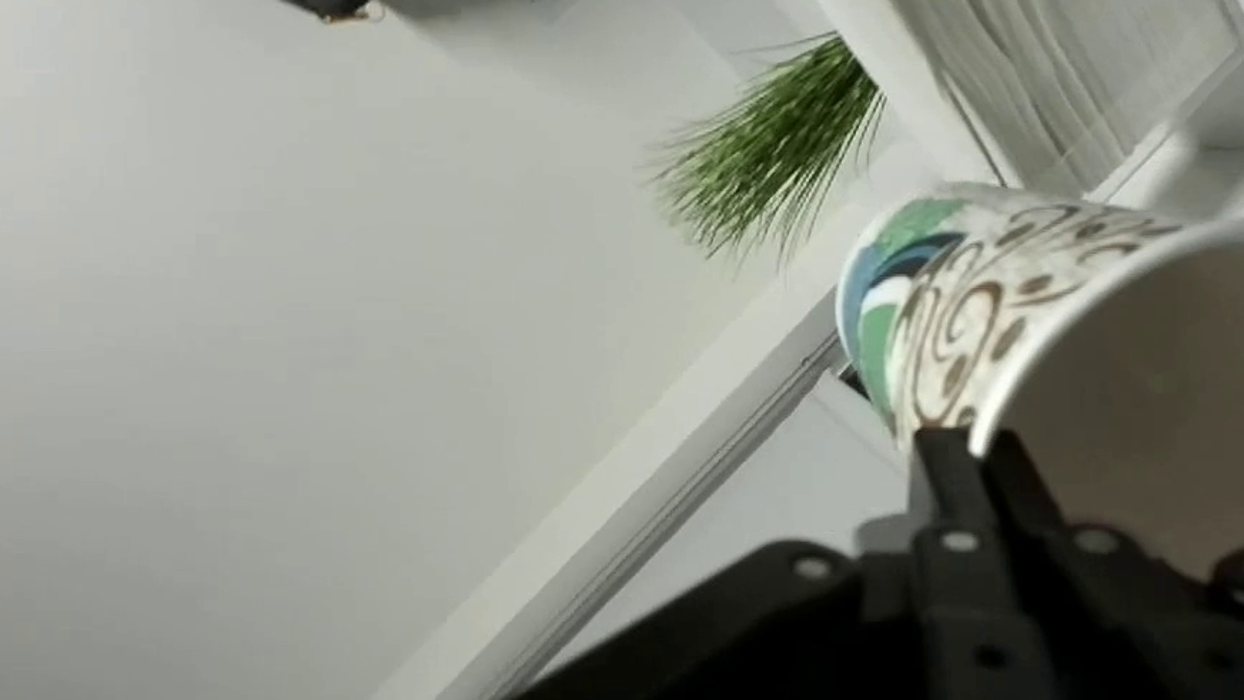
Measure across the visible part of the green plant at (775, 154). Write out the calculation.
True size: about 12.5 cm
Opposite edges: (737, 102), (817, 212)
Apparent size = sqrt((817 - 737)^2 + (212 - 102)^2) = 136 px
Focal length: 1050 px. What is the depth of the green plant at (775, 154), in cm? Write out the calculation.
Depth = focal length * true size / apparent size = 1050 * 12.5 / 136 = 96.5 cm
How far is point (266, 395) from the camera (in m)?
1.252
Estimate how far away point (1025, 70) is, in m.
0.627
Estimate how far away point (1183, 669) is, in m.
0.096
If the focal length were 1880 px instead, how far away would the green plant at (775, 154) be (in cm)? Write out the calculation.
Depth = focal length * true size / apparent size = 1880 * 12.5 / 136 = 172.8 cm
